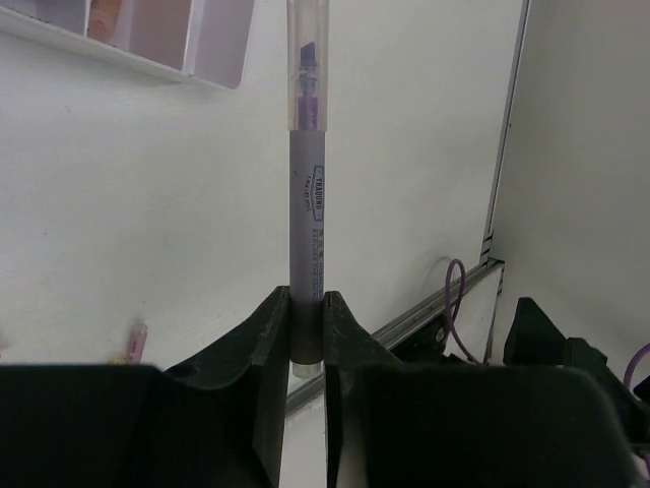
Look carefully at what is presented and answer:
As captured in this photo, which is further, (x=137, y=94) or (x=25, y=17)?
(x=137, y=94)

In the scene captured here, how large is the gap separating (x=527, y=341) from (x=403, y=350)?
0.273 m

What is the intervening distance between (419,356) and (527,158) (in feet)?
1.385

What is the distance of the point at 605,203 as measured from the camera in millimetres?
670

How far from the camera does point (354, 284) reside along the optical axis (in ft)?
1.707

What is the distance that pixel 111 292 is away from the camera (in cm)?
31.0

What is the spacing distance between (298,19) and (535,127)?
73.4 centimetres

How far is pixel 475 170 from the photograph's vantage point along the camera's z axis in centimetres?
63.5

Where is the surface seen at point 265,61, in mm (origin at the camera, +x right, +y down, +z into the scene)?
(-46, -158, 330)

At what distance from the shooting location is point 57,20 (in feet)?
0.474

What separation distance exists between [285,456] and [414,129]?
47.3 centimetres

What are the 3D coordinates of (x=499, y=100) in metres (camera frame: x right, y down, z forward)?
(0.276, -0.232, 0.609)

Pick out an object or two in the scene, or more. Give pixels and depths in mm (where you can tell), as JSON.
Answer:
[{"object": "purple cable", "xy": [454, 306]}, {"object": "grey pen", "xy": [307, 203], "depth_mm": 122}, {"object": "white three-compartment container", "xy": [153, 35], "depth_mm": 186}]

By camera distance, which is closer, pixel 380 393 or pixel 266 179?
pixel 380 393

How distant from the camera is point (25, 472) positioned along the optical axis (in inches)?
1.13

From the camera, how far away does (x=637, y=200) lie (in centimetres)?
63.4

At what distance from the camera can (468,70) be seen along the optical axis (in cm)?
52.8

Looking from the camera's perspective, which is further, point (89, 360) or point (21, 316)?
point (89, 360)
